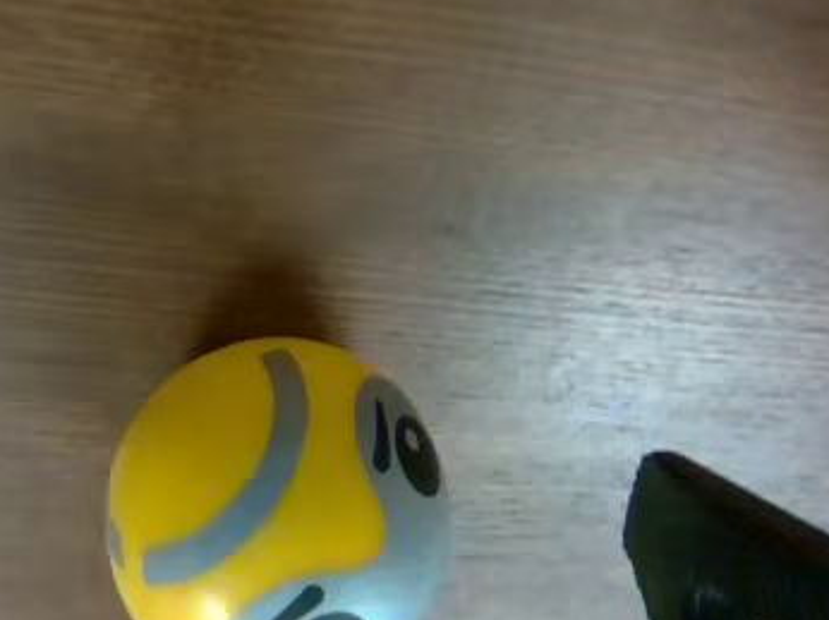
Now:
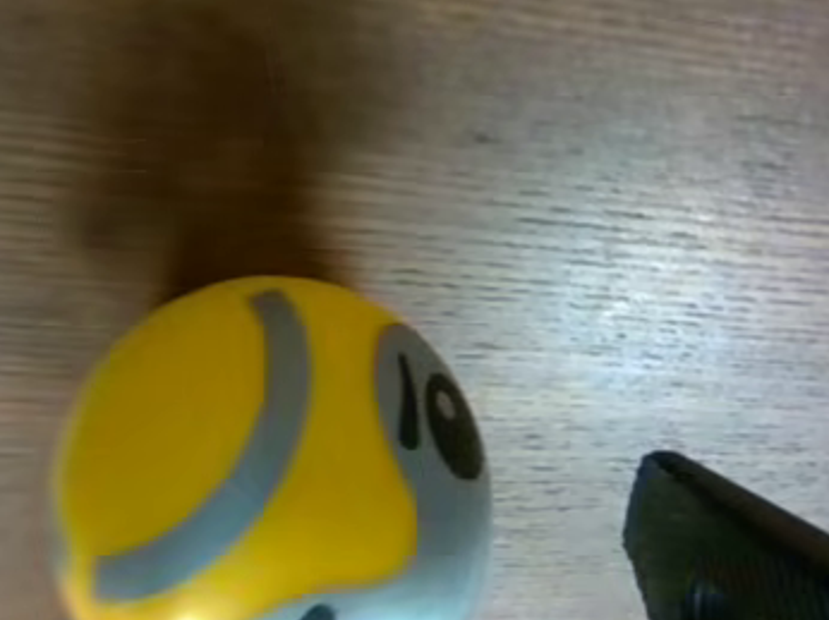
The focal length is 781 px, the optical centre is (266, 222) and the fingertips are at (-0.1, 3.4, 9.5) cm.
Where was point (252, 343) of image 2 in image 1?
[263, 390]
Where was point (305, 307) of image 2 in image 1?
[305, 362]
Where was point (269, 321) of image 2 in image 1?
[276, 373]
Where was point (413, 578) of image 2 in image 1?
[384, 567]
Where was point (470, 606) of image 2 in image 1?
[434, 597]
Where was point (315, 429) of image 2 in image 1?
[310, 455]
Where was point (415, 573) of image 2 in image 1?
[386, 563]
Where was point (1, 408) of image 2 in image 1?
[59, 440]
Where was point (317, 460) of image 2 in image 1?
[311, 478]
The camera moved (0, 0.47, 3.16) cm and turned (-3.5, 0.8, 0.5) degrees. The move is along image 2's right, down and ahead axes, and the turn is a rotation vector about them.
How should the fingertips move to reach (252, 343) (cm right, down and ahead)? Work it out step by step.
Match in image 1: (263, 390)
Lens distortion: small
With the camera's turn undone = (263, 390) rotated by (3.5, -0.8, -0.5) degrees = (253, 341)
Shift in y = 341 - 343 = -2 px, too small to triangulate
Depth: about 8.8 cm
Right of the camera = (x - centre x) * depth / focal length = (252 - 266) * 8.8 / 781 = -0.2 cm
Down from the camera = (y - centre y) * depth / focal length = (343 - 222) * 8.8 / 781 = 1.4 cm
Offset = (right, down, depth) - fingertips = (-0.2, 1.4, 8.8) - (-0.1, 3.4, 9.5) = (-0.1, -2.0, -0.7) cm
Between the fingers? no
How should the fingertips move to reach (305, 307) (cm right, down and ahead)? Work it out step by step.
Match in image 1: (305, 362)
Lens distortion: small
With the camera's turn undone = (305, 362) rotated by (3.5, -0.8, -0.5) degrees = (295, 313)
Shift in x = 295 - 305 = -10 px
Pixels from centre = 295 - 266 = 29 px
Depth = (focal length * move right - pixels from centre * move ahead) / shift = (781 * 0 - 29 * 3.16) / (-10) = (0 - 91.64) / (-10) = -91.64 / (-10) = 9.2 cm
Right of the camera = (x - centre x) * depth / focal length = (305 - 266) * 9.2 / 781 = 0.5 cm
Down from the camera = (y - centre y) * depth / focal length = (307 - 222) * 9.2 / 781 = 1.0 cm
Offset = (right, down, depth) - fingertips = (0.5, 1.0, 9.2) - (-0.1, 3.4, 9.5) = (0.6, -2.4, -0.3) cm
Between the fingers? no
